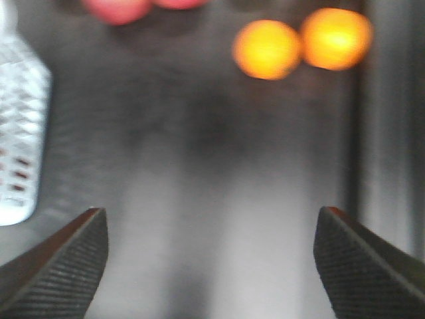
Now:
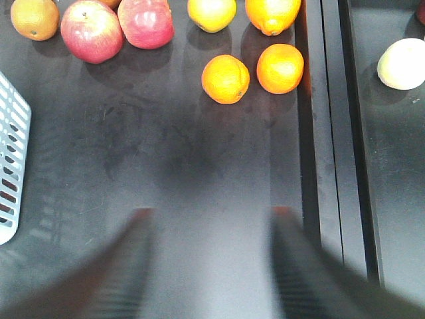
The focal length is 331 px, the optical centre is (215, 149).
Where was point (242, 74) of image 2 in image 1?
[286, 44]
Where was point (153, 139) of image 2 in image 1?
[178, 116]
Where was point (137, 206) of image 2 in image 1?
[158, 190]
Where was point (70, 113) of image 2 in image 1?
[90, 81]
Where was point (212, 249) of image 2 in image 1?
[237, 245]
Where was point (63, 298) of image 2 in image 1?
on the gripper
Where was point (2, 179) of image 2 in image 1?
[17, 155]
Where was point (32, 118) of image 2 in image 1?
[54, 85]
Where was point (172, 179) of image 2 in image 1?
[198, 162]
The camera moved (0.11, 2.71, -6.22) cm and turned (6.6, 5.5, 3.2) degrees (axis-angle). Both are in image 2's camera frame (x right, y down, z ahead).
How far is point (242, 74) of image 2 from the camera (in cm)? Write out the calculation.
Same point in image 1: (286, 44)
Lens distortion: small
With the camera's turn undone = (286, 44) rotated by (-6.6, -5.5, -3.2) degrees = (247, 83)
Parallax in y = 83 - 74 = 9 px, too small to triangulate
Depth by eye ≈ 49.9 cm
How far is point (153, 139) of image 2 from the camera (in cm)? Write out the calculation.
Same point in image 1: (178, 116)
Lens distortion: small
With the camera's turn undone = (178, 116) rotated by (-6.6, -5.5, -3.2) degrees = (145, 157)
Parallax in y = 157 - 139 = 18 px
Pixels from centre = 157 - 149 = 8 px
Depth = (focal length × move down - pixels from centre × move ahead) / parallax = (331 × 2.71 - 8 × (-6.22)) / 18 = (897.01 - (-49.76)) / 18 = 946.77 / 18 = 52.6 cm
